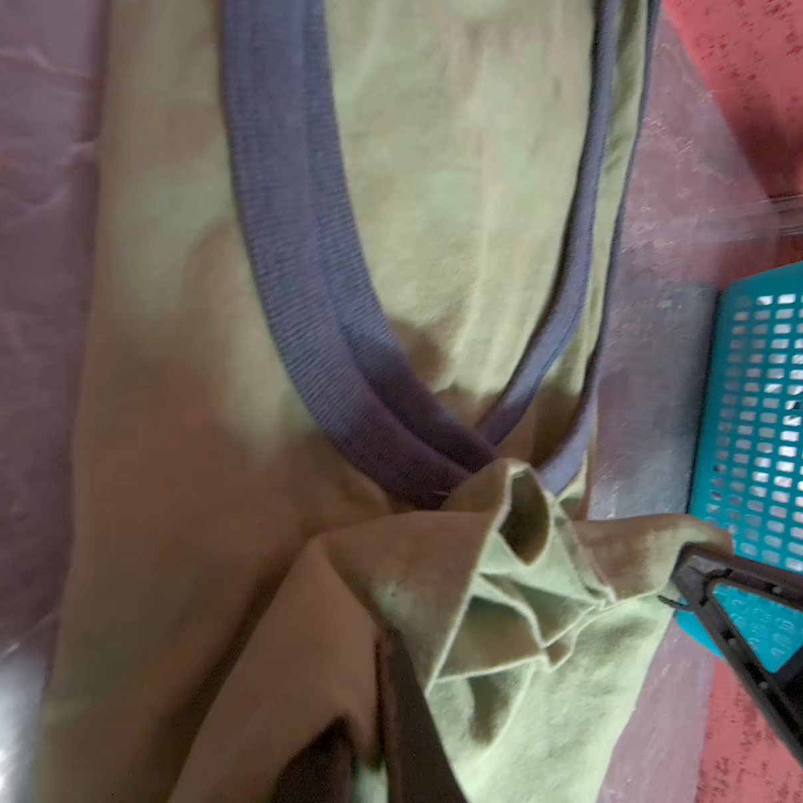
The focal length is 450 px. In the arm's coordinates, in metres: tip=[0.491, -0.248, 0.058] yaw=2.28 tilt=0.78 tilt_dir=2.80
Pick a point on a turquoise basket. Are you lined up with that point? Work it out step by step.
Turquoise basket: at (799, 405)
Spot straight below the gripper: (279, 590)
Offset right in the image ≈ 0.399 m
Offset up in the image ≈ 0.018 m
Image right, in the arm's axes = (cos(yaw), sin(yaw)) = (cos(2.28), sin(2.28)) = (-0.651, 0.759)
Image up, in the arm's axes = (-sin(yaw), cos(yaw)) = (-0.759, -0.651)
Move = offset right · image right + offset up · image up = 0.399 · (-0.651, 0.759) + 0.018 · (-0.759, -0.651) = (-0.273, 0.291) m
New position = tip + move = (0.491, -0.248) + (-0.273, 0.291) = (0.218, 0.043) m
Distance to move = √((-0.273)² + 0.291²) = 0.399 m
Lined up (within 0.02 m)? 0.399 ≥ 0.02, so no
